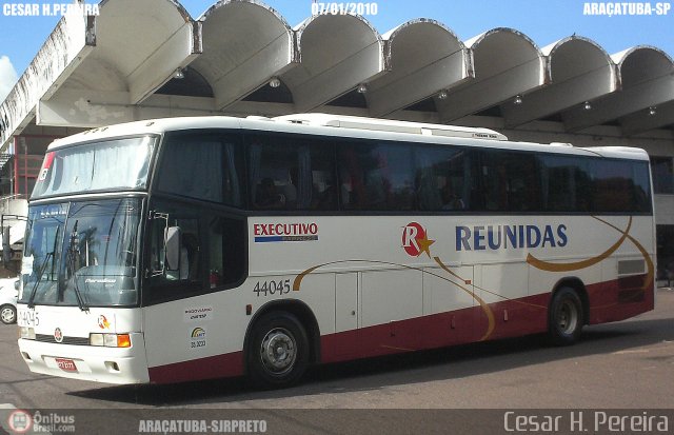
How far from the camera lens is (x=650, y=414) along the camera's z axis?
27.8 feet

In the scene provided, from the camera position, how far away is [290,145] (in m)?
10.6

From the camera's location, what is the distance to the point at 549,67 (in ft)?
83.0

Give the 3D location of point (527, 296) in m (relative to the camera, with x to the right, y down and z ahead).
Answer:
(3.18, 1.32, 13.76)

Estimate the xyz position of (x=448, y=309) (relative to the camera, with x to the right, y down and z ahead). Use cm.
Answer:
(167, 138, 1238)

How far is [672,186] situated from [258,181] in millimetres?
33429

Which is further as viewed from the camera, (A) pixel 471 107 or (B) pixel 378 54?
(A) pixel 471 107

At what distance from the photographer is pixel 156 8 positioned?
20109mm

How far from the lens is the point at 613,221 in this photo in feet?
50.1

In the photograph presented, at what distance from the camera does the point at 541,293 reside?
1405 cm

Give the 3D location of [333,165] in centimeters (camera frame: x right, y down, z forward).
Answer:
(-5, -69, 1100)

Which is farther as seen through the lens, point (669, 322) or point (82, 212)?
point (669, 322)

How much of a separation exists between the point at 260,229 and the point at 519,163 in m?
5.44

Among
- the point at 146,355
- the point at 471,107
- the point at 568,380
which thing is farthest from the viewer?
the point at 471,107

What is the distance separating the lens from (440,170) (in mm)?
12375

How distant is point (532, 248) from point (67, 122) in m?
14.0

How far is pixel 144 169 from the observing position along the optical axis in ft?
30.2

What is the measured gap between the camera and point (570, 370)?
1164 centimetres

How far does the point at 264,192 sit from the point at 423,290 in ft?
10.3

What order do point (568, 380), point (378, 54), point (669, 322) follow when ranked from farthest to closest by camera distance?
1. point (378, 54)
2. point (669, 322)
3. point (568, 380)

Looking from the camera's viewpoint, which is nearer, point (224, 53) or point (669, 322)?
point (669, 322)

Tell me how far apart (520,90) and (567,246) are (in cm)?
1260

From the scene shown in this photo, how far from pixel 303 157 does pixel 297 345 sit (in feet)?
7.97
